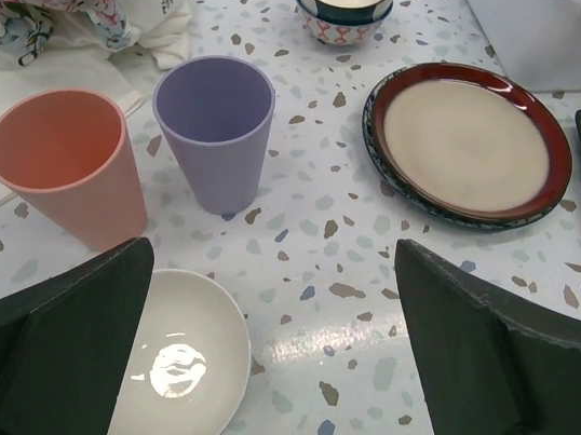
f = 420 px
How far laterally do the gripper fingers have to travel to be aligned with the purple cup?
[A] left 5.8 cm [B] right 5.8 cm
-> [A]
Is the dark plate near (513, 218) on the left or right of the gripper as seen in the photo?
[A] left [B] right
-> [B]
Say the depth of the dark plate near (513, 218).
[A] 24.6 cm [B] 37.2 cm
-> [B]
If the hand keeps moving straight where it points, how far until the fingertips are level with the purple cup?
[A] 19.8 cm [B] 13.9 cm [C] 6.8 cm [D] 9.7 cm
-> [A]
